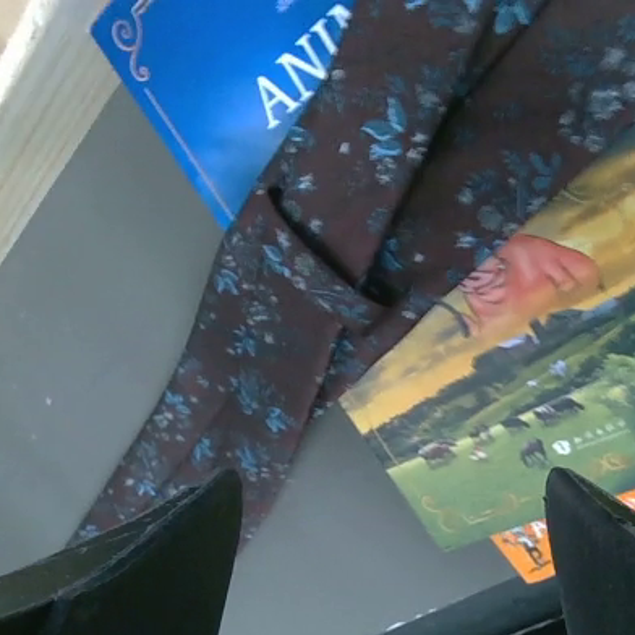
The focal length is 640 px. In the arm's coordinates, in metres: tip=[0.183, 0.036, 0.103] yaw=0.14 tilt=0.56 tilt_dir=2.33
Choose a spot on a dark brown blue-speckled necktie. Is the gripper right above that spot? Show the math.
Dark brown blue-speckled necktie: at (457, 112)
Spot straight below the gripper: (463, 379)
Offset right in the image ≈ -0.003 m
Offset up in the image ≈ 0.079 m
Image right, in the arm's axes = (cos(yaw), sin(yaw)) = (cos(0.14), sin(0.14)) = (0.990, 0.140)
Image up, in the arm's axes = (-sin(yaw), cos(yaw)) = (-0.140, 0.990)
Move = offset right × image right + offset up × image up = -0.003 × (0.990, 0.140) + 0.079 × (-0.140, 0.990) = (-0.014, 0.078) m
New position = tip + move = (0.183, 0.036) + (-0.014, 0.078) = (0.169, 0.114) m
Distance to move = √((-0.014)² + 0.078²) = 0.079 m
Lined up (within 0.02 m)? 0.079 ≥ 0.02, so no
